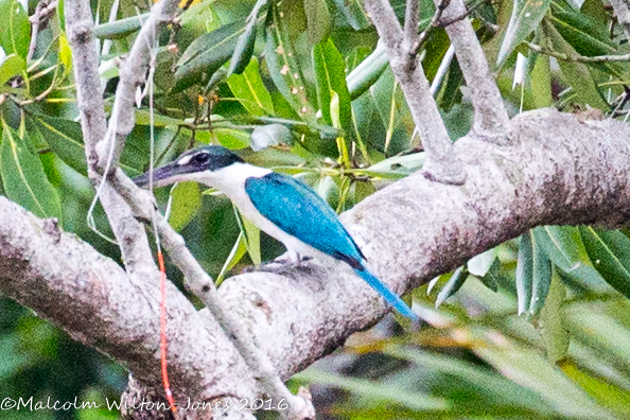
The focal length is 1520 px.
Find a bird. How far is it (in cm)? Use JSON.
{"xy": [274, 209], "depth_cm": 123.0}
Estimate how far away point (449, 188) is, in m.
1.104
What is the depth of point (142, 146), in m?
1.184
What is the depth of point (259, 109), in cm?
119.2
